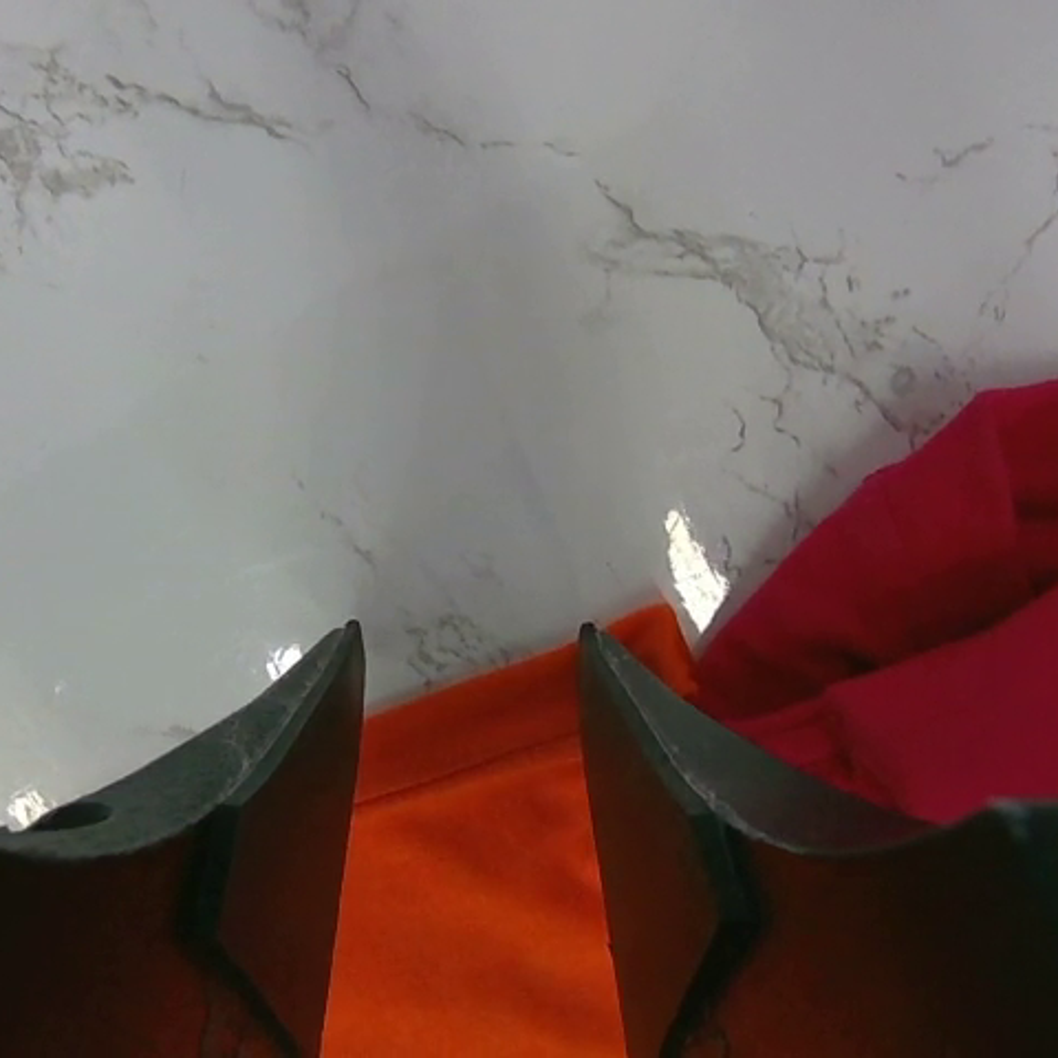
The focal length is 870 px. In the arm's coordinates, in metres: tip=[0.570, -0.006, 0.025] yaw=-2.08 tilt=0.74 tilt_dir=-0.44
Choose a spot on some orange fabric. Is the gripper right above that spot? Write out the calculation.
Orange fabric: at (470, 946)
Going straight down, the gripper lands at: (470, 641)
Gap right in the picture ≈ -0.001 m
Gap up in the picture ≈ -0.060 m
Picture right, in the arm's axes = (cos(yaw), sin(yaw)) = (cos(-2.08), sin(-2.08)) = (-0.487, -0.873)
Picture up, in the arm's axes = (-sin(yaw), cos(yaw)) = (0.873, -0.487)
Move = gap right × picture right + gap up × picture up = -0.001 × (-0.487, -0.873) + (-0.060) × (0.873, -0.487) = (-0.052, 0.030) m
Goal = tip + move = (0.570, -0.006) + (-0.052, 0.030) = (0.518, 0.024) m
Distance to move = √((-0.052)² + 0.030²) = 0.060 m
Lined up (within 0.02 m)? 0.060 ≥ 0.02, so no
